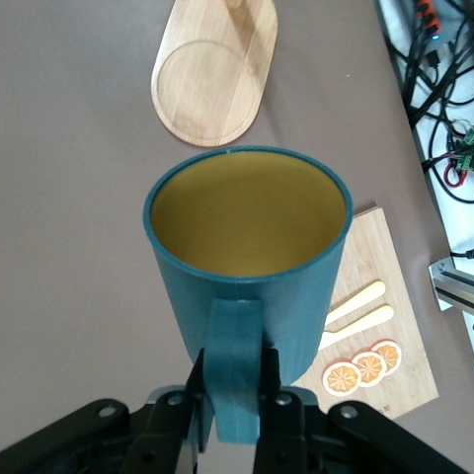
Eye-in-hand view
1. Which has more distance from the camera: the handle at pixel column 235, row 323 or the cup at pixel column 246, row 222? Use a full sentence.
Comparing how far the cup at pixel column 246, row 222 and the handle at pixel column 235, row 323 are from the camera, the farther is the cup.
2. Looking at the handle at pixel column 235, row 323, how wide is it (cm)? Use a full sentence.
The handle at pixel column 235, row 323 is approximately 1.8 cm in width.
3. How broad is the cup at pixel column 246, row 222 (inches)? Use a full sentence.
Edge to edge, the cup at pixel column 246, row 222 spans 2.8 in.
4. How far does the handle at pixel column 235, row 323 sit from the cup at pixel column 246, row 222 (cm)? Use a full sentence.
The estimated distance from the handle at pixel column 235, row 323 to the cup at pixel column 246, row 222 is 8.8 cm.
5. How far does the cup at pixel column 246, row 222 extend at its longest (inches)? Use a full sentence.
In the real world, the longest dimension of the cup at pixel column 246, row 222 is about 4.5 in.
